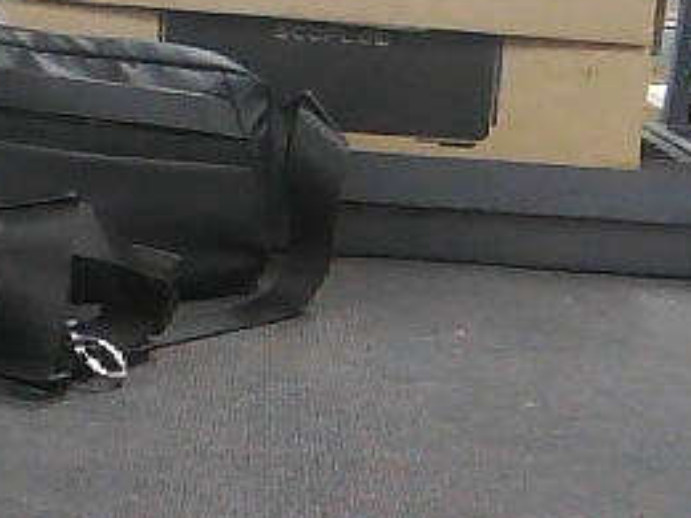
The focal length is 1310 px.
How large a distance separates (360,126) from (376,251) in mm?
108

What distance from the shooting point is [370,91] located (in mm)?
965

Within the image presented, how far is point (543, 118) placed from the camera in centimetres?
98.4

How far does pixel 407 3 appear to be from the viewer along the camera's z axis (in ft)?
3.132

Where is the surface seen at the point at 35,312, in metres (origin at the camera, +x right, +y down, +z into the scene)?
(-0.153, 0.026, 0.637)

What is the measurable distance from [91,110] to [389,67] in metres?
0.287

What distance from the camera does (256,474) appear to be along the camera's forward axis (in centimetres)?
56.4

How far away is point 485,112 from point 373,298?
0.694ft

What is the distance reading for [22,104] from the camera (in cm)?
73.4

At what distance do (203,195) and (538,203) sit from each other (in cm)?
26.2

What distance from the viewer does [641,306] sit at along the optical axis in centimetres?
87.1

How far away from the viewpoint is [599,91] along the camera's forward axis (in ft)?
3.237

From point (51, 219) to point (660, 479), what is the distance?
0.331m

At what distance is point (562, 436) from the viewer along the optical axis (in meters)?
0.648

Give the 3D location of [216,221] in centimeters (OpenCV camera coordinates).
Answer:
(-7.6, -2.2, 76.7)

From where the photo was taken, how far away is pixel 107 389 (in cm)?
64.8

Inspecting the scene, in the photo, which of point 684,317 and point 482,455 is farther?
point 684,317

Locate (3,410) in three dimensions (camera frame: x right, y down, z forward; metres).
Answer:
(-0.162, 0.072, 0.610)

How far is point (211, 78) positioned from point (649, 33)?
357mm
